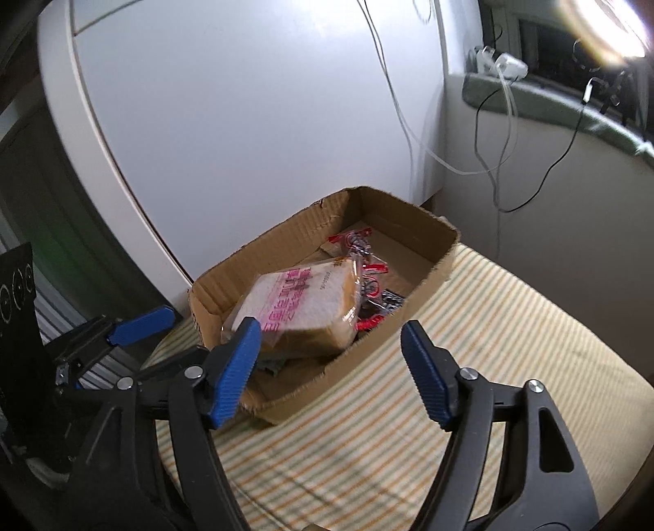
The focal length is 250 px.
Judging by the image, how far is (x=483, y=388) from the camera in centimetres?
6.1

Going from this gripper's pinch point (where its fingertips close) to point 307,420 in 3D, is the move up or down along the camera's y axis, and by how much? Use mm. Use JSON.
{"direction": "down", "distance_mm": 107}

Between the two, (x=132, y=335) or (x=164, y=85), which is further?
(x=164, y=85)

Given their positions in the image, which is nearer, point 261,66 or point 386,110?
point 261,66

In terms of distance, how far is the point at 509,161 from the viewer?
0.415m

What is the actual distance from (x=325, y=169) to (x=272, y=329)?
258mm

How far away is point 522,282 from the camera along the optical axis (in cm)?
24.0

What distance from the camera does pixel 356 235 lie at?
0.289 m

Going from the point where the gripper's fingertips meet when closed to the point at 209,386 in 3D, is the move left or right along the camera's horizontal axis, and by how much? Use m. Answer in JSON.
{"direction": "left", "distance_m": 0.038}

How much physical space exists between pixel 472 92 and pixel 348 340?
21.50 inches

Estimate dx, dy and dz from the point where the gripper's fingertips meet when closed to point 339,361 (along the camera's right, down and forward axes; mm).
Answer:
(6, 37, 38)

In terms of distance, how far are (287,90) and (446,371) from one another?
31.7 centimetres

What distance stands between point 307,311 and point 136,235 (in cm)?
20.4

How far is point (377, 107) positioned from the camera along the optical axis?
0.357 meters

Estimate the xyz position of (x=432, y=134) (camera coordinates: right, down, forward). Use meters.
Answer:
(0.234, -0.278, 0.486)

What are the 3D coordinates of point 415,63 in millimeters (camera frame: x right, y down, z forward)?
(166, -368, 351)

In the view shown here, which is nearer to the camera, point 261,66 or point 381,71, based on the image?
point 261,66

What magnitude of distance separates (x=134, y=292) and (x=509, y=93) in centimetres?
79.7

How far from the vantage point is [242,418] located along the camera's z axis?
7.68 inches

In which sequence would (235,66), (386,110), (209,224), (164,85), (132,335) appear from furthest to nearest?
1. (386,110)
2. (209,224)
3. (235,66)
4. (164,85)
5. (132,335)

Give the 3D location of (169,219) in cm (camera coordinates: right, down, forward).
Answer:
(-17.9, -4.3, 24.0)

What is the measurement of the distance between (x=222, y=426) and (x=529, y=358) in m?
0.311

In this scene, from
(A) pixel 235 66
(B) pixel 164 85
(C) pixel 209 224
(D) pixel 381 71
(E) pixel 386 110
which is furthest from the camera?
(E) pixel 386 110

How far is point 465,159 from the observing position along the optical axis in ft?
1.666

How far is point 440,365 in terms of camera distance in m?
0.075

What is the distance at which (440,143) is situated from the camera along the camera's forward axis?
521 mm

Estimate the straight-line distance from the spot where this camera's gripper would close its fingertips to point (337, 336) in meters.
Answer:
0.042
